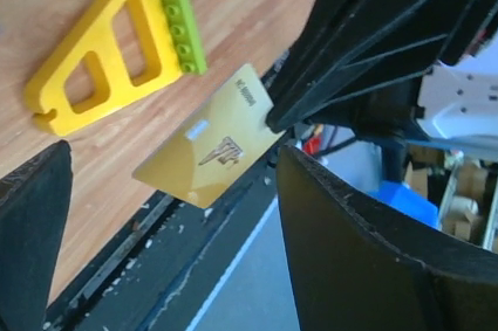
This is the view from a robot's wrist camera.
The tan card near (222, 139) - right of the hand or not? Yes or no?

Yes.

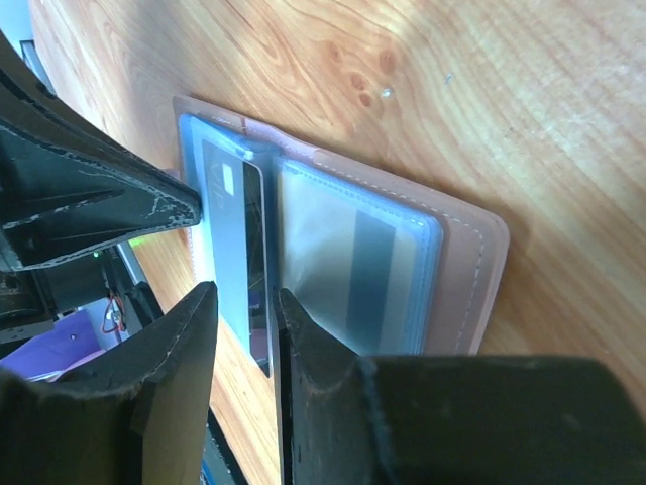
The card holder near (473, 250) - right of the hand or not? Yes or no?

Yes.

